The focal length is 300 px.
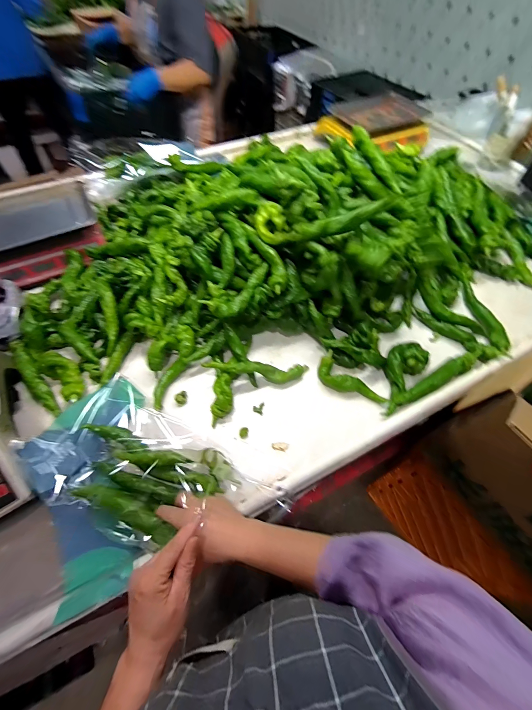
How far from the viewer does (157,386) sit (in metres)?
0.61

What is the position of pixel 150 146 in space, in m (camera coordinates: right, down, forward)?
(-0.385, -0.700, 1.019)

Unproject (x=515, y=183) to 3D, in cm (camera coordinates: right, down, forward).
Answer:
(86.9, -59.5, 101.4)

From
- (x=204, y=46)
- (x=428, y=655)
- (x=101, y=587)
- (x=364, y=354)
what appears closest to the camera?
(x=428, y=655)

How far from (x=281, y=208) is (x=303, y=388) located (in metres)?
0.36

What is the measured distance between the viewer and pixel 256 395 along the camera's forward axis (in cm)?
60.7

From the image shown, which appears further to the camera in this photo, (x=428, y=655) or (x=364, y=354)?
(x=364, y=354)

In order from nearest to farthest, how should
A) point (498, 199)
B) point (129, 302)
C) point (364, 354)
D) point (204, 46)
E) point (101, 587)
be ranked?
point (101, 587) → point (364, 354) → point (129, 302) → point (498, 199) → point (204, 46)

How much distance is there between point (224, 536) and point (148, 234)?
0.75 m

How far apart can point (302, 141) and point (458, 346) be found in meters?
1.08

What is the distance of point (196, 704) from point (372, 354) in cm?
53.0

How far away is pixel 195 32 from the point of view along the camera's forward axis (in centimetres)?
122.5

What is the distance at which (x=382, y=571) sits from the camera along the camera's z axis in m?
0.28

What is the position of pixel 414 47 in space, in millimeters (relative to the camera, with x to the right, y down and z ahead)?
(765, -1577, 1518)

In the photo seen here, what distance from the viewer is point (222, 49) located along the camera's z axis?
2054mm

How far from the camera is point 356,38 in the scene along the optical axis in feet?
5.75

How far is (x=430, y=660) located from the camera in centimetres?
20.5

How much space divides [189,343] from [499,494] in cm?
68.0

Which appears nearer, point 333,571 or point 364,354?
point 333,571

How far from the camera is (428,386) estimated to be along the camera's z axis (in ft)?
1.85

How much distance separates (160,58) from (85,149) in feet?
2.02

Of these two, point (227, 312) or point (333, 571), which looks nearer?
point (333, 571)

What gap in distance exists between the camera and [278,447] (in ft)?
1.80
